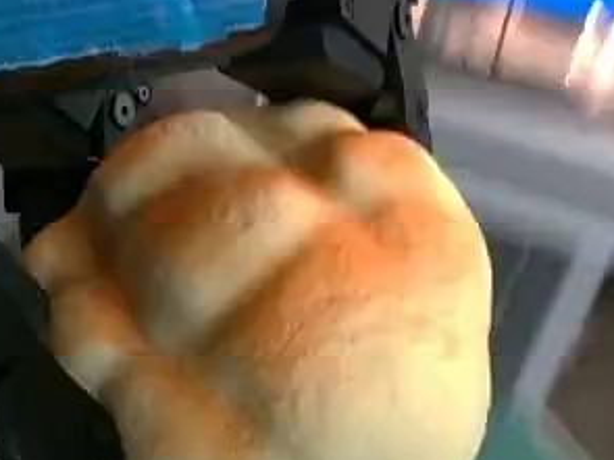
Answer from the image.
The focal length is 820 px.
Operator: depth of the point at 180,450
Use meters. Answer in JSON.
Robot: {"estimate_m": 0.096}
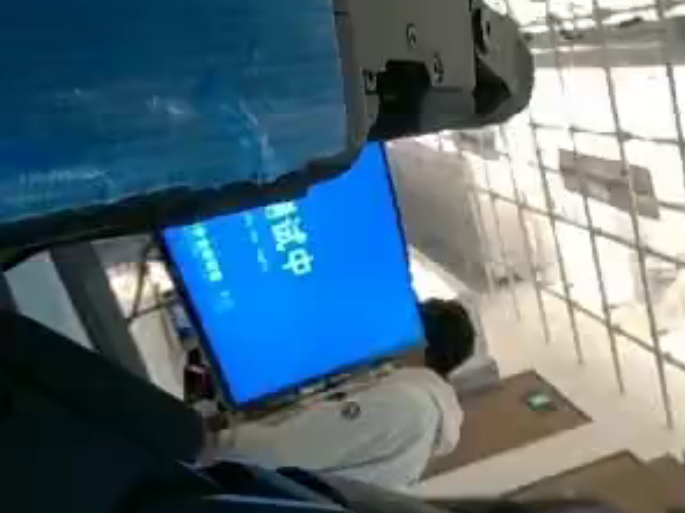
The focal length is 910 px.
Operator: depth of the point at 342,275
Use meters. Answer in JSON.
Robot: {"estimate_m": 1.376}
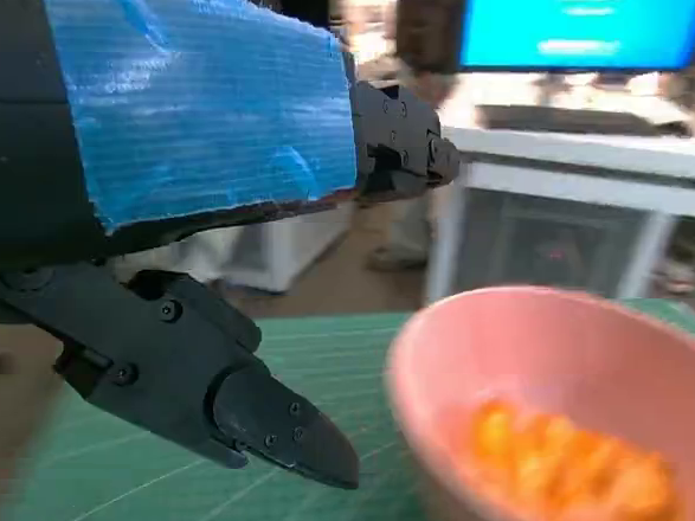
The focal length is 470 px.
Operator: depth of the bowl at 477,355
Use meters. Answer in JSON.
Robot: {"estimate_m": 0.301}
